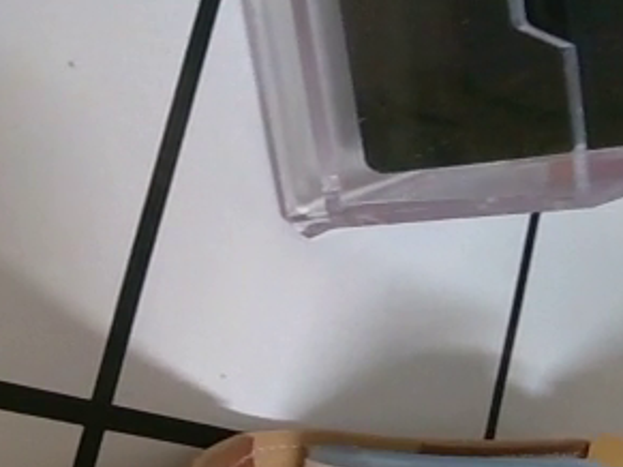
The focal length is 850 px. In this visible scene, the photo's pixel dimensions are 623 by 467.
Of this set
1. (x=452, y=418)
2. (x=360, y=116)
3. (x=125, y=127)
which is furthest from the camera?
(x=452, y=418)

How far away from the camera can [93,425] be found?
12.6cm

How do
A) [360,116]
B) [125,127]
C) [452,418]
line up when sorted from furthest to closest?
[452,418] → [360,116] → [125,127]

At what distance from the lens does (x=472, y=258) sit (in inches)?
7.41

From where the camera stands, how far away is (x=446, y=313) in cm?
18.3

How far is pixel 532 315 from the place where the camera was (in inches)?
8.06

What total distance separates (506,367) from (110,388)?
0.336 ft

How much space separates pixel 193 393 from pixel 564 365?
0.110m

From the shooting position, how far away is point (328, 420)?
16.0 cm

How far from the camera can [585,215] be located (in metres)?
0.218

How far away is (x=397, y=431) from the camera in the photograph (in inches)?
6.85

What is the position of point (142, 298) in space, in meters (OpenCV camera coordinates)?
(-0.027, 0.010, 0.131)

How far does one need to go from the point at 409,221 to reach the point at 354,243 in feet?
0.049

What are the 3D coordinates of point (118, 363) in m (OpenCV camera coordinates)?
(-0.030, 0.020, 0.129)

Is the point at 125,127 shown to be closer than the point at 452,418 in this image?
Yes

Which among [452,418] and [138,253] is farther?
[452,418]

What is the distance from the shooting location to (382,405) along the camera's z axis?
17.1 centimetres

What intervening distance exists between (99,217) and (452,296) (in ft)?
0.282

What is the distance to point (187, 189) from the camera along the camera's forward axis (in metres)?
0.136

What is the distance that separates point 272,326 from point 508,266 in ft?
0.227

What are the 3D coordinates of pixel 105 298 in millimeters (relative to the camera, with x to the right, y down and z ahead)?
(-31, 10, 127)
